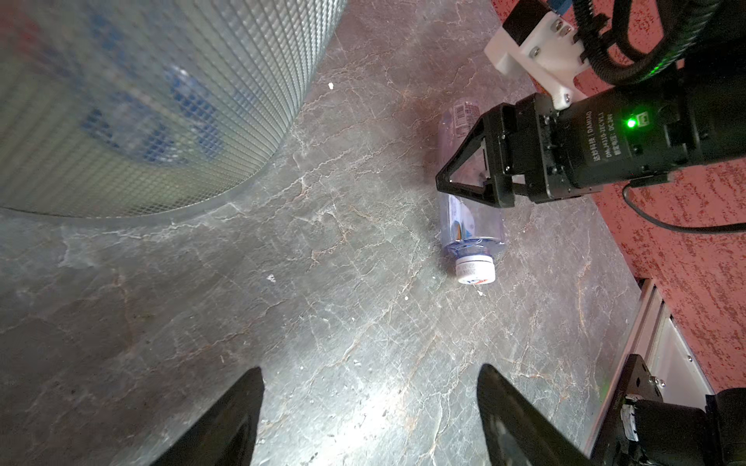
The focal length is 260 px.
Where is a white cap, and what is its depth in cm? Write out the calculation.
Location: (475, 267)
Edges: (456, 270), (494, 268)
Size in pixels = √((494 - 456)² + (270 - 268)²) = 38 px
Actual size ≈ 3.4 cm
Distance from the camera = focal length · actual size / size in pixels = 260 · 3.4 / 38 = 23.3 cm
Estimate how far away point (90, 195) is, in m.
0.11
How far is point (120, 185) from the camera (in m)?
0.11
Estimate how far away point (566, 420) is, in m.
0.28
